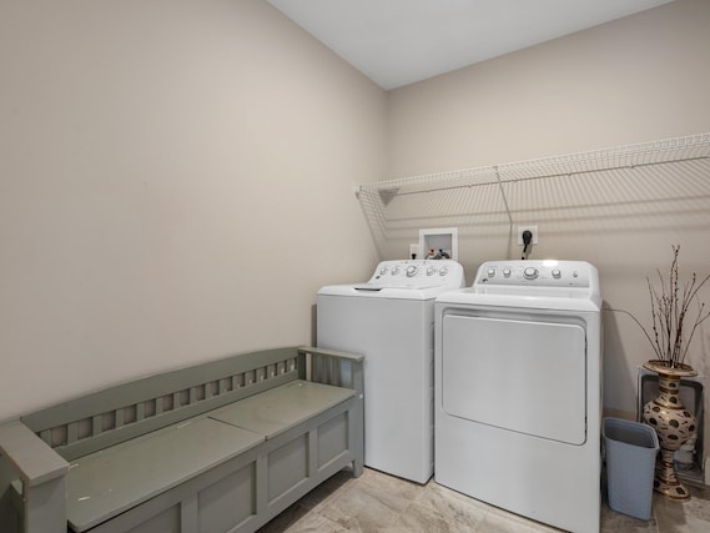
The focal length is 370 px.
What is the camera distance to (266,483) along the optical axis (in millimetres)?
1422

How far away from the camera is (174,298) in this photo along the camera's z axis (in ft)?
5.22

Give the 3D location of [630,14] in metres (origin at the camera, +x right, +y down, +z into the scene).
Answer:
(1.55, -1.41, 1.99)

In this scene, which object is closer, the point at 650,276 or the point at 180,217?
the point at 180,217

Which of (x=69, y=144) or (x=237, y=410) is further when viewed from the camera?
(x=237, y=410)

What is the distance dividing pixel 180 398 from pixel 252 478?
483mm

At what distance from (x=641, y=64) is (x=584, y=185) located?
2.28ft

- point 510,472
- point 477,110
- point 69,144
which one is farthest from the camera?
point 477,110

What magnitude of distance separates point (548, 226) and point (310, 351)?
1650mm

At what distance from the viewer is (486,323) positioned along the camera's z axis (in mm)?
1664

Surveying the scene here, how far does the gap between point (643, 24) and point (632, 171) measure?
81 centimetres

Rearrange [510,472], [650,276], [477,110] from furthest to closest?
[477,110]
[650,276]
[510,472]

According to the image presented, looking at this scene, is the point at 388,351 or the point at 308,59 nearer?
the point at 388,351

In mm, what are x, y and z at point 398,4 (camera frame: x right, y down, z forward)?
(242, -1424, 1985)

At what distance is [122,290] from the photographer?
1.43 meters

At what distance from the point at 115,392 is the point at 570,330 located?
1.76m

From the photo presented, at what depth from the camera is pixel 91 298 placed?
1.35 metres

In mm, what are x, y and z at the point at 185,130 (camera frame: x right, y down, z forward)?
(-736, -594, 1632)

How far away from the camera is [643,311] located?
197 centimetres

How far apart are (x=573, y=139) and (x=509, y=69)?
2.15ft

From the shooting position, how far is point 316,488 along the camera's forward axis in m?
1.85

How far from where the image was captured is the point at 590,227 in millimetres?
2120

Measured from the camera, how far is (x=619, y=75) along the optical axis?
203 cm
